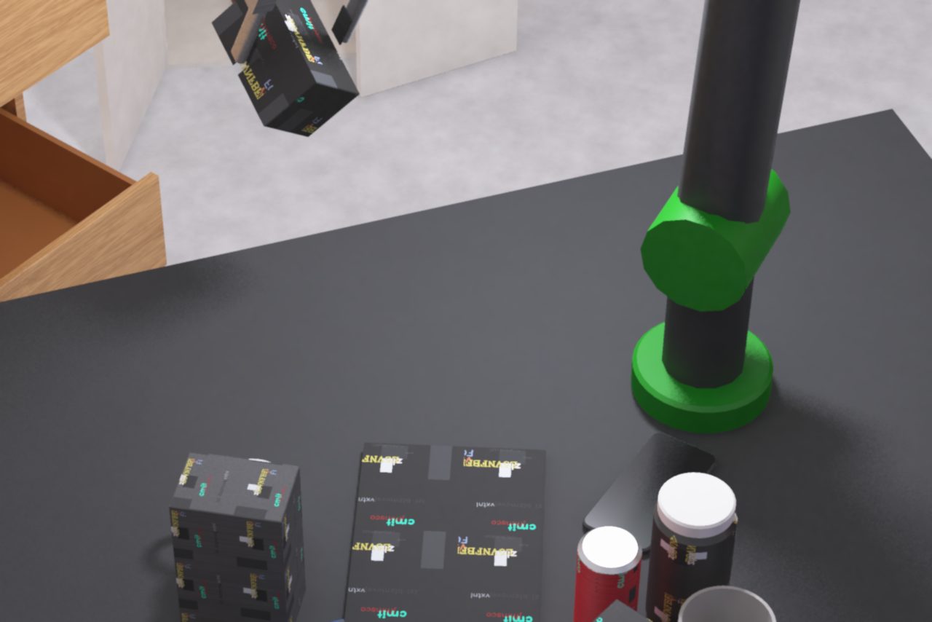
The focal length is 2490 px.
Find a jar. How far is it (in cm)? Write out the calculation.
Position in the image: (689, 542)
Endpoints: (688, 597), (699, 472)
Apparent size = √((699 - 688)² + (597 - 472)²) = 125 px
Physical size ≈ 10.6 cm
Distance = focal length × physical size / apparent size = 2490 × 10.6 / 125 = 211.2 cm
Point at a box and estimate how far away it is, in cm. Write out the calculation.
Position in the image: (238, 540)
Endpoints: (172, 536), (302, 536)
Apparent size = 302 - 172 = 130 px
Physical size ≈ 11.3 cm
Distance = focal length × physical size / apparent size = 2490 × 11.3 / 130 = 216.4 cm
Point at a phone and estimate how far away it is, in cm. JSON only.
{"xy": [645, 485], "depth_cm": 227.1}
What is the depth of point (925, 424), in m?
2.35
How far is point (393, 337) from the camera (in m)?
2.43
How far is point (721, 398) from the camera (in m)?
2.32
